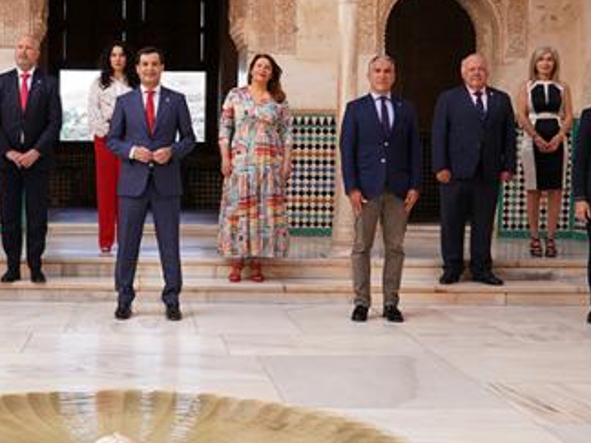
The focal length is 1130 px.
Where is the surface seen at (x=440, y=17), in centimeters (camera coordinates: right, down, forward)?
(152, -217, 1236)

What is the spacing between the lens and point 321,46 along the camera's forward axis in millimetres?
9141

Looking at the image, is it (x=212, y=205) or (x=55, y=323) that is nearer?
(x=55, y=323)

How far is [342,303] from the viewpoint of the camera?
21.1 ft

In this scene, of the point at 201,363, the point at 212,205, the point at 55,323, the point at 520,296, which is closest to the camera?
the point at 201,363

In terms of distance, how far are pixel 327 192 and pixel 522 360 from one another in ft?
14.3

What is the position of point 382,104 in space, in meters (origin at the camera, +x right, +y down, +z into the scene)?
(0.42, -0.57, 5.66)

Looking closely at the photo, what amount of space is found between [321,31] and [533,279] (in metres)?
3.12

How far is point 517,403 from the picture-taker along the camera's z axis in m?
3.92

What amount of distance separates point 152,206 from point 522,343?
1870mm

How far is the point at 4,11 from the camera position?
878 cm

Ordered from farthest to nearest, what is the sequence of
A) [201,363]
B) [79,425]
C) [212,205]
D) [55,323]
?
[212,205] > [55,323] > [201,363] > [79,425]

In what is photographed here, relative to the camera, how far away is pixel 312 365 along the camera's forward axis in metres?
4.49

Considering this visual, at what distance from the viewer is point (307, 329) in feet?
17.9

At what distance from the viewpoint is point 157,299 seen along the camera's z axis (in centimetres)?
627

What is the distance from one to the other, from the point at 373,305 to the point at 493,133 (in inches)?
47.2

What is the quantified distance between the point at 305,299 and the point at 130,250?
4.19ft

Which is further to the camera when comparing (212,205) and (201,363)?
(212,205)

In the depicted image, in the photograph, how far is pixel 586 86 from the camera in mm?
9333

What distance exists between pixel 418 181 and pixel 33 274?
2226 mm

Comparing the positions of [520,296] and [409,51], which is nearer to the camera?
[520,296]

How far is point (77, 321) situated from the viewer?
5419 mm

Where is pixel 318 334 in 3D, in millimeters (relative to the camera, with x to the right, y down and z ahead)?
(103, 527, 5291)
